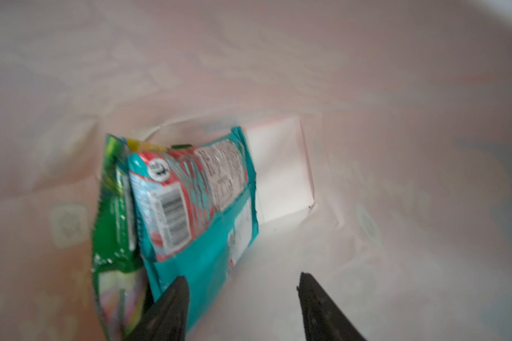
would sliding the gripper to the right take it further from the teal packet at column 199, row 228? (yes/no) yes
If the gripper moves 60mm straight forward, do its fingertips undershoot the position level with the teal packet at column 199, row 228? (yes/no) no
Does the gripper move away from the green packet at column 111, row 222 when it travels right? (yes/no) yes
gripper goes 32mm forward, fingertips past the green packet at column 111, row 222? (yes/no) yes
